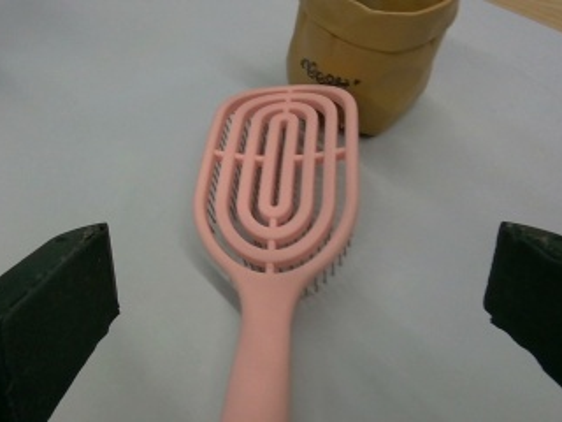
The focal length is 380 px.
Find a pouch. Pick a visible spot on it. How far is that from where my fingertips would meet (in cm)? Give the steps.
Where the fingertips would meet: pixel (294, 233), depth ≈ 11.2 cm
Pouch: pixel (367, 53), depth ≈ 18.1 cm
Ahead = object depth - fingertip depth = 18.1 - 11.2 = 6.9 cm
Right of the fingertips ≈ 4.1 cm
Down from the fingertips ≈ -8.1 cm
Straight-line distance = √(ahead² + right² + down²) = √(6.9² + 4.1² + (-8.1)²) = 11.4 cm
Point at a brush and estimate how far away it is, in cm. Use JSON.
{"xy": [280, 201], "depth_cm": 16.6}
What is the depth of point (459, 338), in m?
0.165
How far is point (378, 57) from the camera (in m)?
0.181
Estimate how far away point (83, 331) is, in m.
0.076
